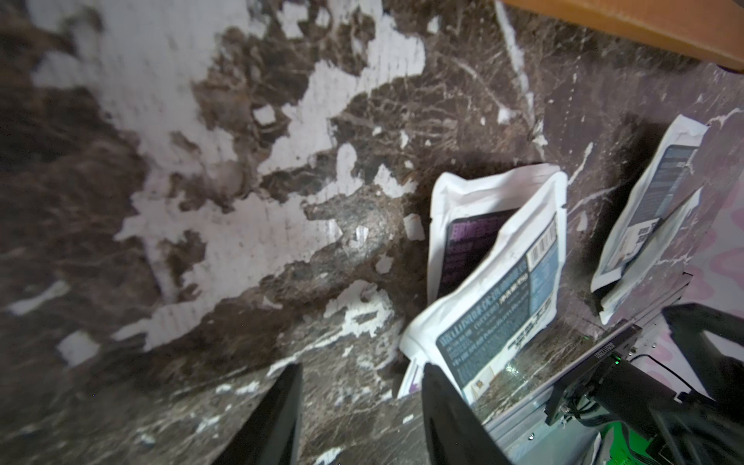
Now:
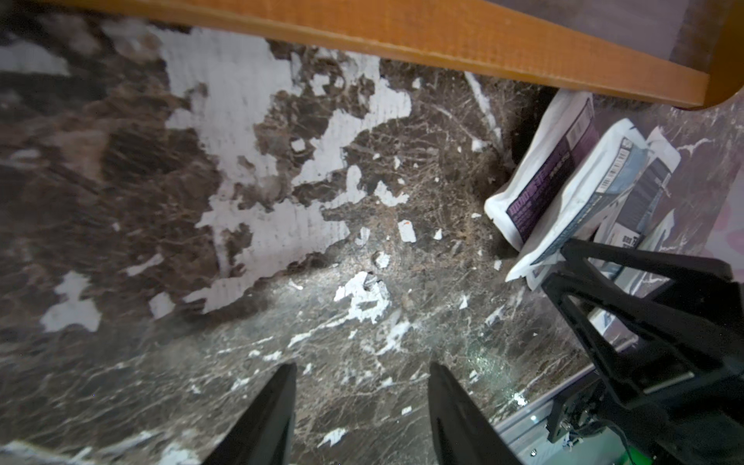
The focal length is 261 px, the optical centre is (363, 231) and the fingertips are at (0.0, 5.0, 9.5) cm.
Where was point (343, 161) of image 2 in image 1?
[331, 138]
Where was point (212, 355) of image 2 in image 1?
[165, 398]
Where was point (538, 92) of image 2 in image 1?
[582, 45]
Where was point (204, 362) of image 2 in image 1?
[155, 407]
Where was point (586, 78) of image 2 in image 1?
[657, 23]
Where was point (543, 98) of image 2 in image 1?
[586, 53]
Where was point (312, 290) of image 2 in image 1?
[295, 307]
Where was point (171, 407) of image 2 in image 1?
[116, 463]
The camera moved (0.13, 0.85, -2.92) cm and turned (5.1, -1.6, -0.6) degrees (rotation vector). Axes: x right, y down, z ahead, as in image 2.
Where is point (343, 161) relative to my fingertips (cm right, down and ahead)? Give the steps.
In image 1: (331, 138)
Lens distortion: small
With the camera's turn undone = (331, 138) rotated by (-5.1, 1.6, 0.6) degrees = (340, 163)
Shift in x = 340 - 343 = -3 px, too small to triangulate
Depth by eye: about 11.1 cm
Right of the camera: about -0.8 cm
Down from the camera: about -2.8 cm
Offset = (right, down, depth) - fingertips = (-0.8, -2.8, 11.1) - (0.0, 5.0, 9.5) = (-0.8, -7.8, 1.6) cm
Between the fingers? no
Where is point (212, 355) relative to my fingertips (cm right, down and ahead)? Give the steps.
In image 1: (165, 398)
Lens distortion: small
With the camera's turn undone = (165, 398) rotated by (-5.1, 1.6, 0.6) degrees = (162, 426)
Shift in y = 426 - 355 = 71 px
Pixels from centre = 426 - 231 = 195 px
Depth = (focal length * move down - pixels from centre * move ahead) / shift = (261 * 0.85 - 195 * (-2.92)) / 71 = (221.85 - (-569.4)) / 71 = 791.25 / 71 = 11.1 cm
Right of the camera: about -6.4 cm
Down from the camera: about 4.9 cm
Offset = (right, down, depth) - fingertips = (-6.4, 4.9, 11.1) - (0.0, 5.0, 9.5) = (-6.4, -0.1, 1.6) cm
Between the fingers? no
